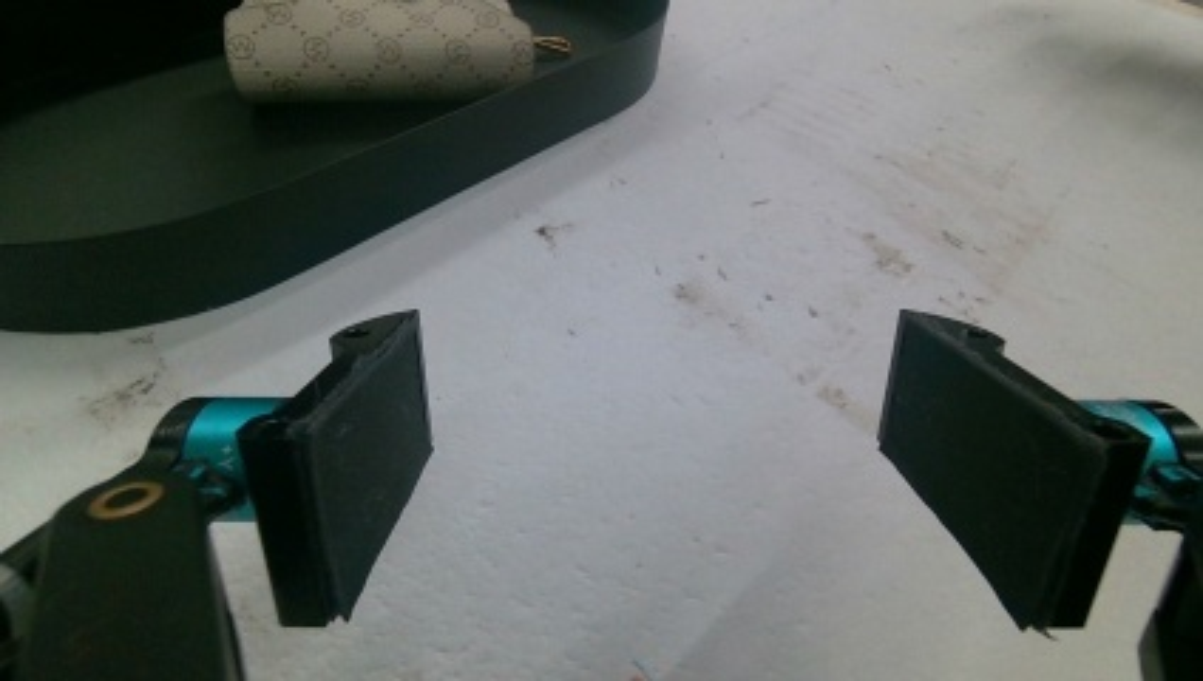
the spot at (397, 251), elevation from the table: 0.0 cm
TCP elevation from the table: 4.2 cm
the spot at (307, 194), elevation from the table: 2.3 cm
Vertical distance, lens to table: 13.2 cm
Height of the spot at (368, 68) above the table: 1.9 cm
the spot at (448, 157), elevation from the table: 1.6 cm
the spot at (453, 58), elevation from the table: 2.2 cm
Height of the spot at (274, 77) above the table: 1.7 cm
